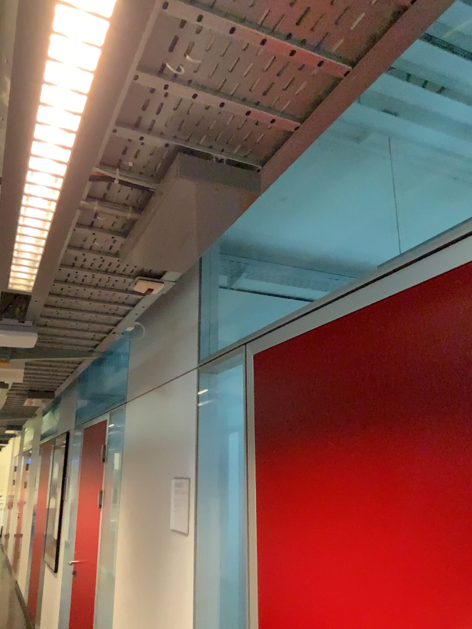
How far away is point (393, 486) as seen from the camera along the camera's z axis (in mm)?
1101

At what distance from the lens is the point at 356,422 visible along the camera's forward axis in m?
1.24

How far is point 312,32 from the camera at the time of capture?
77 cm

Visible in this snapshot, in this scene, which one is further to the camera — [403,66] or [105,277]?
[403,66]

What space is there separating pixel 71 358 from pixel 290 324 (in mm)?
1649

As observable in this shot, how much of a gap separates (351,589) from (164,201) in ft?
3.12

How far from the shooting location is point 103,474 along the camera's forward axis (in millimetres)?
4113

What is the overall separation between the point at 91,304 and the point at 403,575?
1.39m

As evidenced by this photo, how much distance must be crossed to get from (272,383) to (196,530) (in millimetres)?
794

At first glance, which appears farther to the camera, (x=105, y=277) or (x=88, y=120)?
(x=105, y=277)

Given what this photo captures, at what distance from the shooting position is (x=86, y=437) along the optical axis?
4.30 meters

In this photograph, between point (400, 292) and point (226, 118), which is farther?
point (400, 292)

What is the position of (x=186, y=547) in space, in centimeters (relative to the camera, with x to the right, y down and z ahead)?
(-19, 97, 212)

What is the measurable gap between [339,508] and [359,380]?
0.31 meters

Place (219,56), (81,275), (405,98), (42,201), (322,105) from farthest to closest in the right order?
(405,98) > (81,275) > (42,201) > (322,105) > (219,56)

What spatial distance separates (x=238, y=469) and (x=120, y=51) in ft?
5.65

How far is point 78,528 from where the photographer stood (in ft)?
13.6

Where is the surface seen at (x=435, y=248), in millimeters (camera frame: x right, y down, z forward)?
(410, -122, 1077)

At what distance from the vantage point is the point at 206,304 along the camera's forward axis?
234 cm

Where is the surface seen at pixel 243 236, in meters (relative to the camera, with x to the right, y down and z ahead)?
(0.04, -0.36, 2.62)

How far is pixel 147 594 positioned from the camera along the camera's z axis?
2.46 m

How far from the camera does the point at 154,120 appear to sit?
37.6 inches

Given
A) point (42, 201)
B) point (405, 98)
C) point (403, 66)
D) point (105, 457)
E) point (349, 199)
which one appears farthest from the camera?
point (105, 457)
